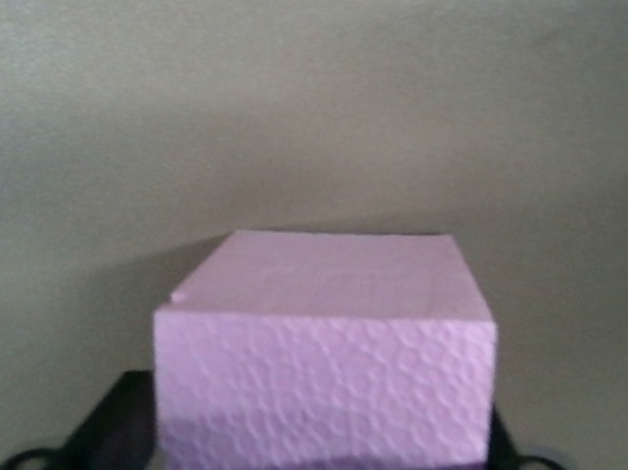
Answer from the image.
Tell me the distance between the camera and the surface at [490, 337].
A) 0.179m B) 0.110m
Answer:
B
What distance separates the surface at [49, 351] from the camera?
A) 0.176m B) 0.378m C) 0.814m D) 1.751m
Answer:
A
Can you estimate how far the surface at [403, 359] is from the surface at [490, 337]?
A) 0.030m B) 0.057m C) 0.016m
Answer:
C
Does the surface at [498, 73] lie farther from the camera than the surface at [403, 359]?
A) Yes B) No
Answer:
A
camera to the surface at [537, 286] distance pls
A) 0.070m B) 0.110m C) 0.273m D) 0.173m
Answer:
D
camera to the surface at [318, 55] distance pls
A) 0.278m B) 0.152m
Answer:
B
Depth reading at the surface at [291, 299]?
A) 0.514m B) 0.118m C) 0.246m
Answer:
B
Work out how far the surface at [537, 286] is from the surface at [291, 299].
A) 0.087m B) 0.160m
Answer:
A
